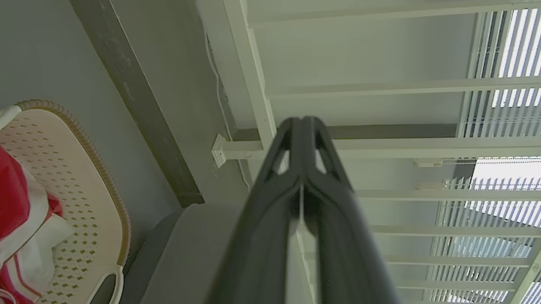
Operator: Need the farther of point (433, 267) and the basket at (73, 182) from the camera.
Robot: Point (433, 267)
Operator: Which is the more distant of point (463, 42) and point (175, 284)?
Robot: Point (463, 42)
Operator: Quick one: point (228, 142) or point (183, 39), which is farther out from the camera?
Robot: Point (228, 142)
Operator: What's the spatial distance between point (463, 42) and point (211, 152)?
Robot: 79.3 centimetres
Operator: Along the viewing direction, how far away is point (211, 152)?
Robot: 102.1 centimetres
